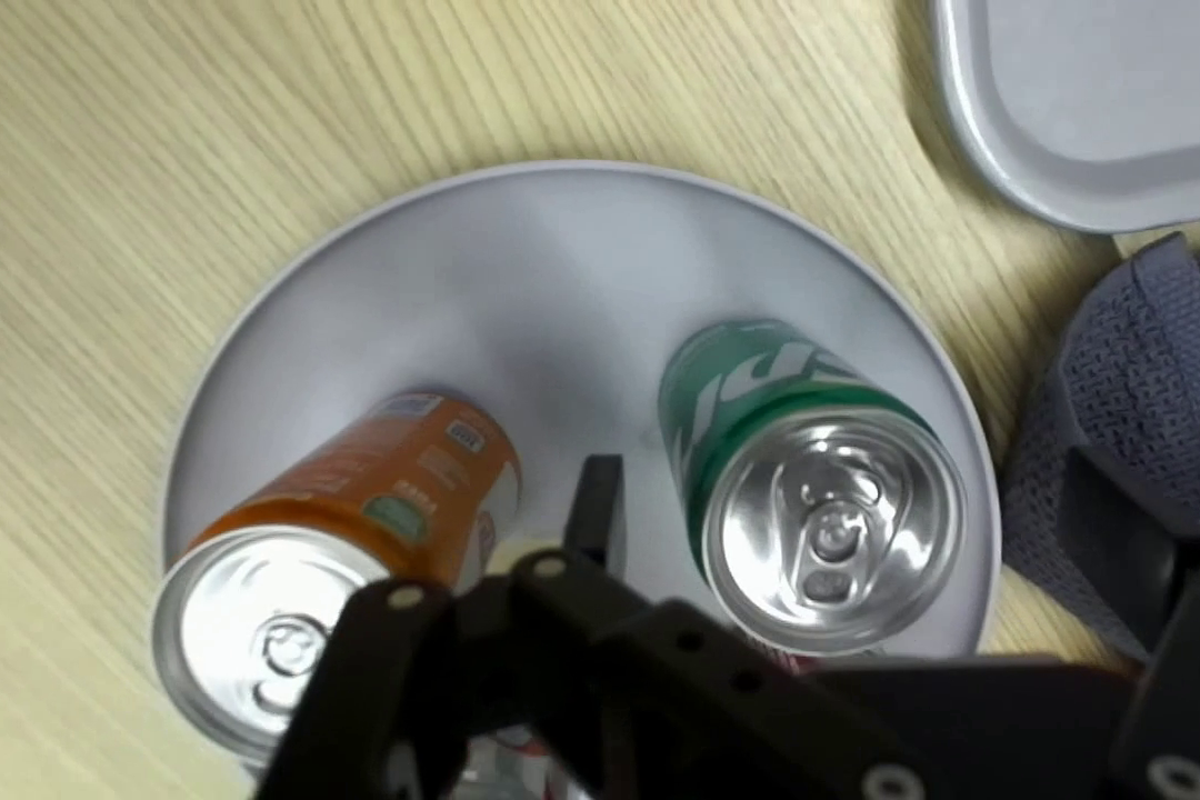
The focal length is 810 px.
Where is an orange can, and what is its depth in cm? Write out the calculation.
Position in the image: (382, 468)
Edges: (173, 700), (492, 418)
Apparent span = sqrt((492 - 173)^2 + (700 - 418)^2) = 426 px
Actual span: about 10.7 cm
Distance = focal length * actual span / apparent span = 810 * 10.7 / 426 = 20.3 cm
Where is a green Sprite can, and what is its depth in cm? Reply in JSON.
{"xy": [750, 366], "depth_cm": 19.0}
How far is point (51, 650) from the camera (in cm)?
26.9
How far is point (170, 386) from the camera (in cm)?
25.0
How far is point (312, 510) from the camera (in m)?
0.160
